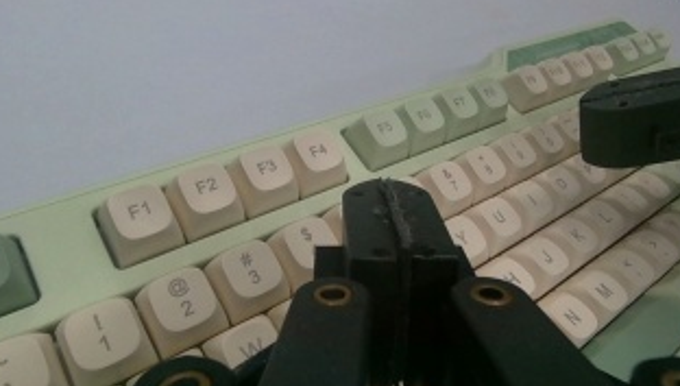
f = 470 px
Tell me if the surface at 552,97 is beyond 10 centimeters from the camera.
yep
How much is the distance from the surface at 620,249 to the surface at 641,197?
About 3.2 centimeters, straight-line.
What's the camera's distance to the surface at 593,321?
The surface at 593,321 sits about 14.4 centimeters away.
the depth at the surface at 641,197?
That's 18.9 centimeters.
